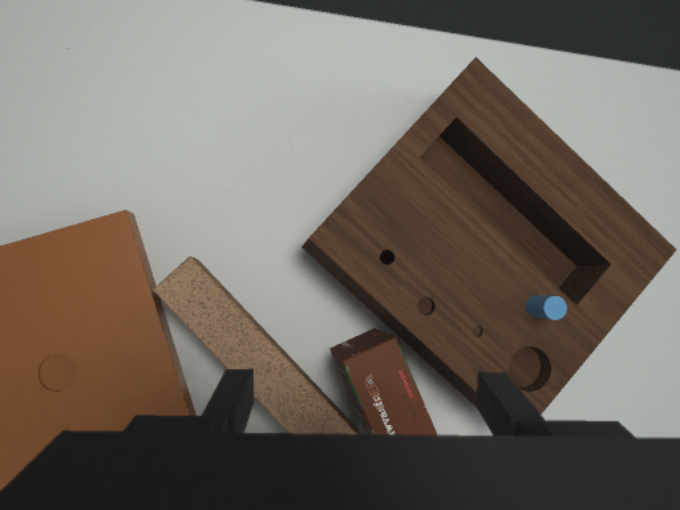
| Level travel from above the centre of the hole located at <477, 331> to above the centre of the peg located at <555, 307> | 39 mm |
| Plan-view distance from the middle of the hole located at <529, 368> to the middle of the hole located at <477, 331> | 39 mm |
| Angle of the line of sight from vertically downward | 7° |
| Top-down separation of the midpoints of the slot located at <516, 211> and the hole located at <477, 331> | 75 mm |
